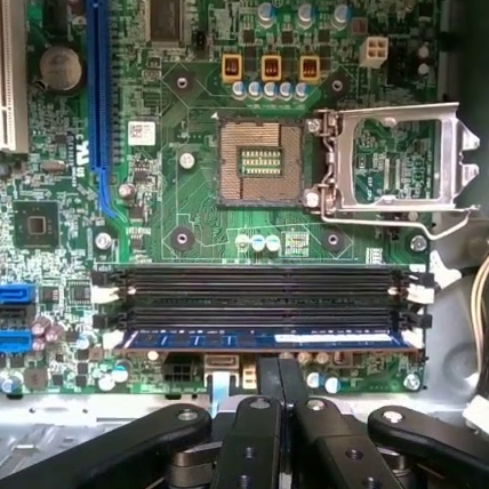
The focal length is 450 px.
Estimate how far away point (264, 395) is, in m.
0.136
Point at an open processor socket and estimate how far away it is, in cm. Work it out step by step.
Pixel: (259, 158)
Endpoints: (260, 121), (260, 206)
Apparent size = 206 - 121 = 85 px
True size ~ 4.1 cm
Depth = focal length * true size / apparent size = 450 * 4.1 / 85 = 21.7 cm
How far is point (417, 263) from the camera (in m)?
0.228
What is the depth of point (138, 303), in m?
0.221
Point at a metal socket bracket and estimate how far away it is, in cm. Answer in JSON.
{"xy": [394, 158], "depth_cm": 22.2}
